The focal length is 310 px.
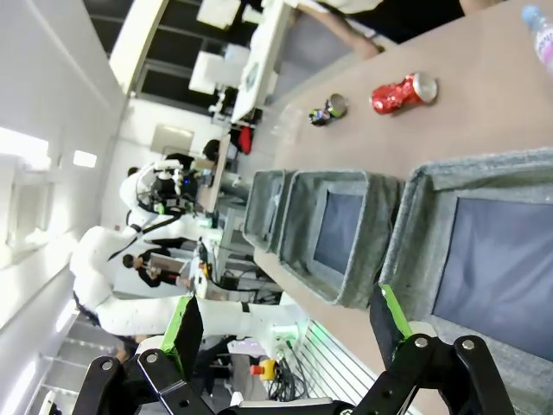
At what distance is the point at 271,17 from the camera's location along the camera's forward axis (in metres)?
1.911

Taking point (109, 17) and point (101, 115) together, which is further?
point (109, 17)

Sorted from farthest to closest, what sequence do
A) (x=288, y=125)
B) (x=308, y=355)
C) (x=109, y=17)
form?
(x=109, y=17) → (x=288, y=125) → (x=308, y=355)

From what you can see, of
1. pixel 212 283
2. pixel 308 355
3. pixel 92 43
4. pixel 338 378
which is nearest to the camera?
pixel 338 378

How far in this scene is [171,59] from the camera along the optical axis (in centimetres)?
549.5

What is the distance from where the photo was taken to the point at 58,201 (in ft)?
10.241

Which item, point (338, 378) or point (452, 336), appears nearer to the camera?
point (452, 336)

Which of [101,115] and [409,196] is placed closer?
[409,196]

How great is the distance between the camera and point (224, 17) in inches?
219.61

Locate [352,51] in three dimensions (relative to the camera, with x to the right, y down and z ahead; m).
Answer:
(0.714, -1.527, 2.623)

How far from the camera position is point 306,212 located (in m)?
0.735

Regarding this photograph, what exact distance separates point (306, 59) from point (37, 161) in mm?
3311

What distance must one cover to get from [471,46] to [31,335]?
4.150 m

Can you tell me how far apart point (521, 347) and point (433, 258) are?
6.91 inches

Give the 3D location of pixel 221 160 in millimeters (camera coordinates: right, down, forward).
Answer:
(-413, -425, 2395)

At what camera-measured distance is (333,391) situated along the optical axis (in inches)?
29.31

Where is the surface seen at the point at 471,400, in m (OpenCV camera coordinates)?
(0.057, 0.054, 0.069)

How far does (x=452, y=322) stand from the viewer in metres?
0.336

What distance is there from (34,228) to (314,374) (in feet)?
10.194

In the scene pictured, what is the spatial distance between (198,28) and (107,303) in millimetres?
6317

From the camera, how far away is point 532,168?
0.220 metres

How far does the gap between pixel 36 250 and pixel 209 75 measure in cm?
400.0

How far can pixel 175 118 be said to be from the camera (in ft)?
18.829
